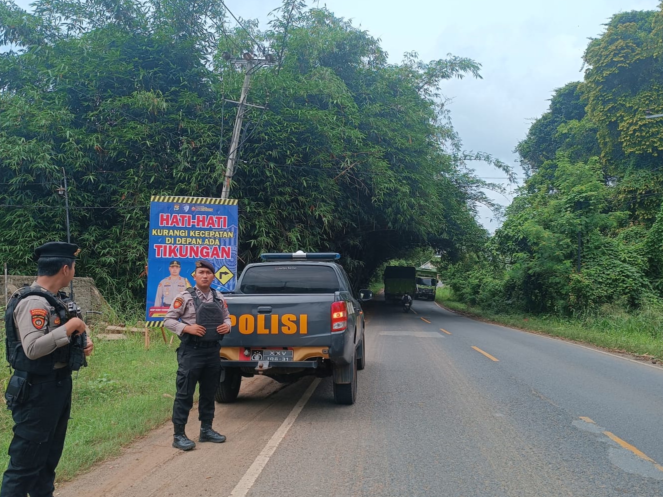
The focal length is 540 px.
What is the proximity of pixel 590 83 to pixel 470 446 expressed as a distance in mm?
29451

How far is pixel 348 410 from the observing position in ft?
22.9

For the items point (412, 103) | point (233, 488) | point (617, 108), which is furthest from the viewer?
point (617, 108)

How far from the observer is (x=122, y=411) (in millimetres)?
6557

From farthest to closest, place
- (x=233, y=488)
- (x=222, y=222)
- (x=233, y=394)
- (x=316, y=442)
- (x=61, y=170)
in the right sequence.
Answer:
1. (x=61, y=170)
2. (x=222, y=222)
3. (x=233, y=394)
4. (x=316, y=442)
5. (x=233, y=488)

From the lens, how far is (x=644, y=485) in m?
4.44

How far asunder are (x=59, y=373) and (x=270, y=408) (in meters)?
3.99

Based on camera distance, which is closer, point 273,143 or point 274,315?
point 274,315

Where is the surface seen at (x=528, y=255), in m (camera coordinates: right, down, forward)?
(9.13, 0.35, 25.14)

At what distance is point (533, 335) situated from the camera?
18571mm

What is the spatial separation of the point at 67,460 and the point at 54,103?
14103 mm

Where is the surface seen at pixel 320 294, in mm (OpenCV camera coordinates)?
(-136, 581, 6847)

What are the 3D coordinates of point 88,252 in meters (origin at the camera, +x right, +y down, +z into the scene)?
(-7.28, 0.12, 16.12)

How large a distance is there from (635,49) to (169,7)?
913 inches

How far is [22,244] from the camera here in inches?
593

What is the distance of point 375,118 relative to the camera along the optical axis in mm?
20545

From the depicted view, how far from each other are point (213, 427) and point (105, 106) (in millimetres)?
13054

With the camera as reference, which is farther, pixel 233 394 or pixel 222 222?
pixel 222 222

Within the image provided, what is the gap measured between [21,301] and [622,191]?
30.1m

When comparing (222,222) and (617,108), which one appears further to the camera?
(617,108)

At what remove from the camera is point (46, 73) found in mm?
16786

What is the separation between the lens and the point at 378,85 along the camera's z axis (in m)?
22.1

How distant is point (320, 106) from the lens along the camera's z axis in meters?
18.8
